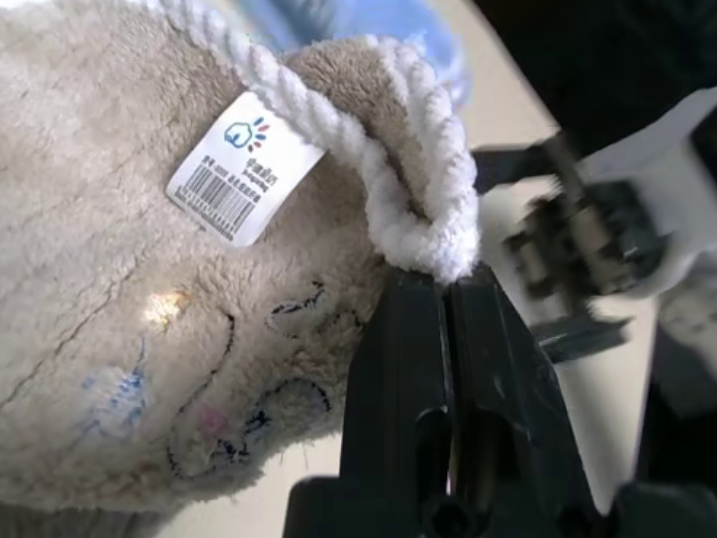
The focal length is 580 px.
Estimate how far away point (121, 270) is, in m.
0.138
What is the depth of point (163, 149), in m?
0.147
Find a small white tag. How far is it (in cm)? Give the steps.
Position in the image: (245, 166)
Edge pixels: (201, 223), (283, 121)
Span in the image = √((283 − 201)² + (223 − 121)²) = 131 px
Physical span ≈ 3.3 cm
Distance from the camera = focal length × physical span / span in the image = 580 × 3.3 / 131 = 14.6 cm
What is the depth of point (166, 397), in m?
0.129
